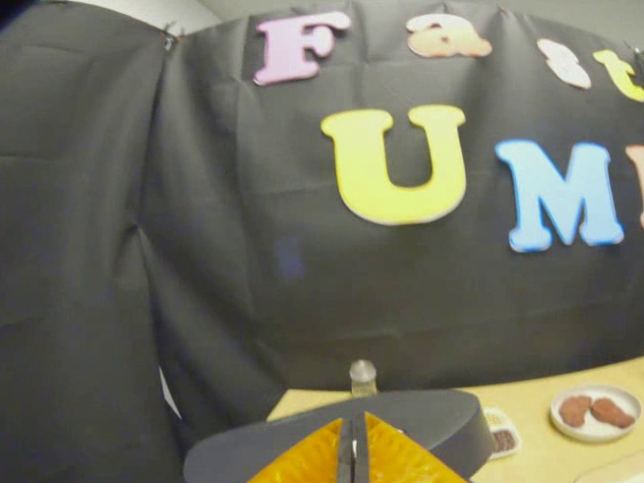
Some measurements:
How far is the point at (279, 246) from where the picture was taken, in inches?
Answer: Roughly 29.3 inches
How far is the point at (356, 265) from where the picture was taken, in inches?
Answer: Roughly 28.5 inches
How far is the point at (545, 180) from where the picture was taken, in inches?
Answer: Roughly 25.5 inches
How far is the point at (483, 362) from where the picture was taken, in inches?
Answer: Roughly 26.4 inches
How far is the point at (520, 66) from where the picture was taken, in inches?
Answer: Roughly 25.5 inches
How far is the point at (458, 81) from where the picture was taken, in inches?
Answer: Roughly 27.8 inches
